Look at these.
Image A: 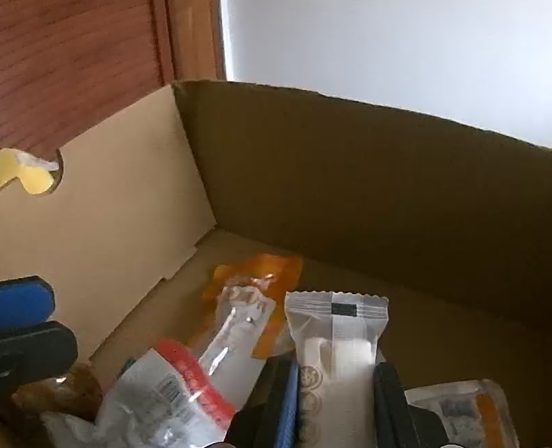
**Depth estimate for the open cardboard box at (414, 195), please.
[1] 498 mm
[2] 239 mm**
[2]

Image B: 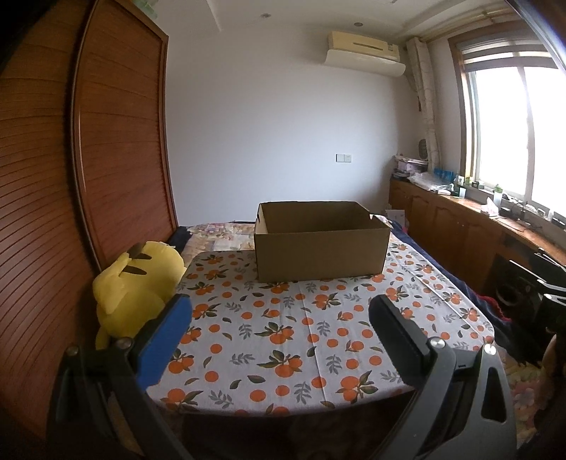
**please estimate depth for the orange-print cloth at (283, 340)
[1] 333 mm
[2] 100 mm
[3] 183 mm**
[1]

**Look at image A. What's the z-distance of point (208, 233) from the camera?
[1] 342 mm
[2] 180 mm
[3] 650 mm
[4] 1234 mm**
[1]

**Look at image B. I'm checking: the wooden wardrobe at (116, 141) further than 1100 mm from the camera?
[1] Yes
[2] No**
[2]

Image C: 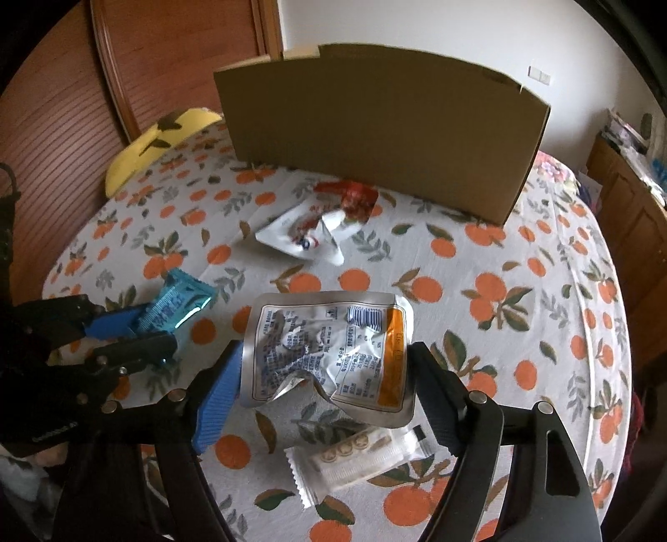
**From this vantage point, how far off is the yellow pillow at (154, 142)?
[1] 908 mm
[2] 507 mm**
[2]

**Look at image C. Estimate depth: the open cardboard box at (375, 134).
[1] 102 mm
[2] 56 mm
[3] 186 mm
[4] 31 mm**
[3]

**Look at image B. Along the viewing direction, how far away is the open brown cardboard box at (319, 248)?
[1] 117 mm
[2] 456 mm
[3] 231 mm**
[2]

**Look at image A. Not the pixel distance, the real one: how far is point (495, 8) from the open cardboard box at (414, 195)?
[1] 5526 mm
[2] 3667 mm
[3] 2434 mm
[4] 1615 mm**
[4]

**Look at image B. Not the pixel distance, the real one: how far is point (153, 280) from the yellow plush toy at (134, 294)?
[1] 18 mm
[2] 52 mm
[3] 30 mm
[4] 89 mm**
[4]

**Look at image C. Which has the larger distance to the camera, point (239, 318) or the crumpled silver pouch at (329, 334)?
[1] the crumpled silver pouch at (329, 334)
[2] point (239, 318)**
[2]

